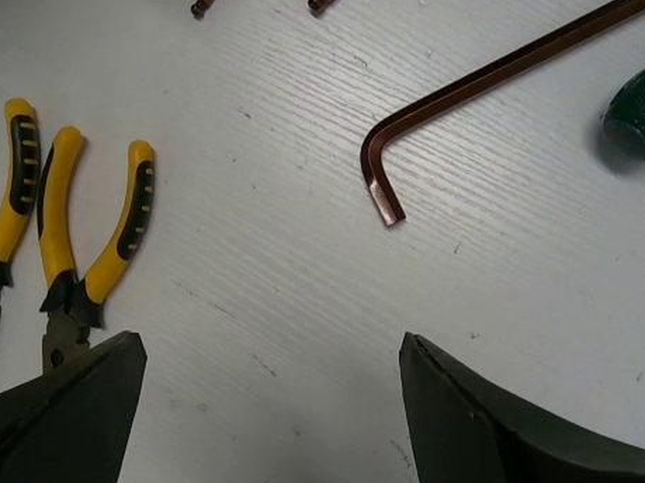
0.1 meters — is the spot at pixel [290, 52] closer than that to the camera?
Nope.
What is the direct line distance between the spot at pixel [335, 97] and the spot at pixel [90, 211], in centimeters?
13.9 centimeters.
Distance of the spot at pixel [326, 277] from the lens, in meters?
0.270 meters.
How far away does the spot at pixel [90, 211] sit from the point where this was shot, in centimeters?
28.5 centimeters.
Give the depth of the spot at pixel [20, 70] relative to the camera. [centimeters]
29.2 centimeters.
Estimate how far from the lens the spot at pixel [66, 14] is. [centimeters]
28.9 centimeters.
